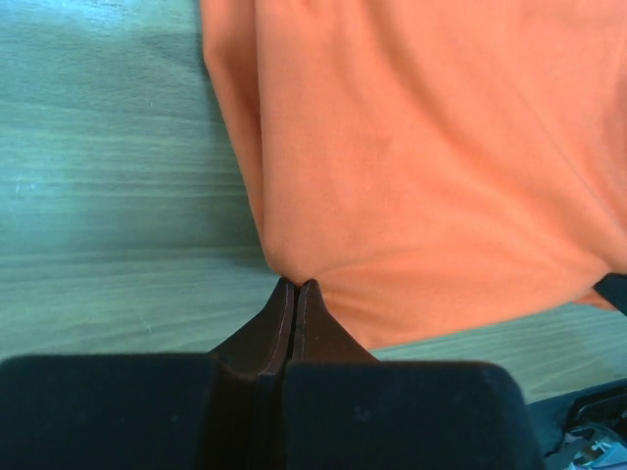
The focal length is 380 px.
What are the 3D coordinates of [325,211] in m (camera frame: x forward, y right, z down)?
(0.153, 0.004, -0.011)

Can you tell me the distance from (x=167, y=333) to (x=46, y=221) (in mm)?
71

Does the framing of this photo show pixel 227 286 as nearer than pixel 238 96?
No

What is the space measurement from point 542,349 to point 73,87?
1.187 ft

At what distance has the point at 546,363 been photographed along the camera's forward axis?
0.332 m

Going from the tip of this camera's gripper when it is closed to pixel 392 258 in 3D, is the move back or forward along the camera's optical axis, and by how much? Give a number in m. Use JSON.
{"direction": "forward", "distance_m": 0.023}

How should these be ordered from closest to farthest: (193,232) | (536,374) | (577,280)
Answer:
(193,232)
(577,280)
(536,374)

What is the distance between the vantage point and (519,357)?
31.1 cm

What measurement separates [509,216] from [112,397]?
198 mm

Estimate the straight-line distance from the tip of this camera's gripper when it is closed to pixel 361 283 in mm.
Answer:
31

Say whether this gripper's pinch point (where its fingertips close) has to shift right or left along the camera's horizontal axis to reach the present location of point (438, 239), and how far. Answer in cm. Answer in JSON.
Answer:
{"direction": "right", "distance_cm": 6.4}

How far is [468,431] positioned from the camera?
0.097ft

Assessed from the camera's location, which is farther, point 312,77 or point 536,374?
point 536,374

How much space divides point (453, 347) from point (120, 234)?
8.86 inches

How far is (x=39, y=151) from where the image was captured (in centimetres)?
13.2

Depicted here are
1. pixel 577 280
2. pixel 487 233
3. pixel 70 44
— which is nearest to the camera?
pixel 70 44

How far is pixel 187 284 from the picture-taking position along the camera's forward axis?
17.4 cm

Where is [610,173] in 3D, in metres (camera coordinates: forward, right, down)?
(0.216, 0.168, -0.038)

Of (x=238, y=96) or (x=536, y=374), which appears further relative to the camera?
(x=536, y=374)

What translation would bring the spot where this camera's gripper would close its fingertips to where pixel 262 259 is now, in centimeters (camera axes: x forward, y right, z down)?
(3.5, -1.9, -0.9)

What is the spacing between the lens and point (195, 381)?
0.112 feet

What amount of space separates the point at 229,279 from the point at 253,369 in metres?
0.119

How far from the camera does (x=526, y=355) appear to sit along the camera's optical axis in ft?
1.030

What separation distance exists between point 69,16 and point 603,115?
25.2 centimetres

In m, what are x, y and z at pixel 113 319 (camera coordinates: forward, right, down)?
(0.168, -0.089, 0.035)

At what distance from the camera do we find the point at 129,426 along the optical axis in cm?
3.0

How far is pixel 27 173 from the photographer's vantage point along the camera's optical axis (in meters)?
0.134
